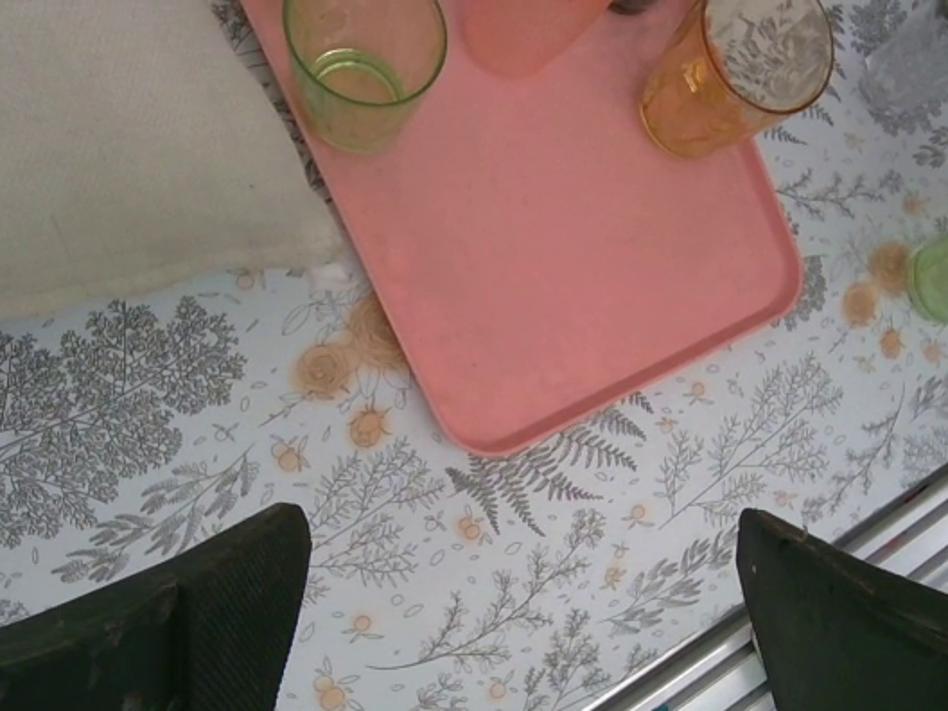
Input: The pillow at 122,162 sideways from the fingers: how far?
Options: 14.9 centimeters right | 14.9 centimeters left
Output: 14.9 centimeters left
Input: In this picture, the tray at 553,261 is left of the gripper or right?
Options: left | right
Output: right
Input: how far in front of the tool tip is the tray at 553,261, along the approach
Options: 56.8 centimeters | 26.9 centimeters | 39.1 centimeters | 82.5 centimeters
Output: 26.9 centimeters
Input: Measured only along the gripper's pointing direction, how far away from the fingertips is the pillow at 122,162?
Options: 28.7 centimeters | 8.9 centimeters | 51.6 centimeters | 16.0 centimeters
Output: 16.0 centimeters
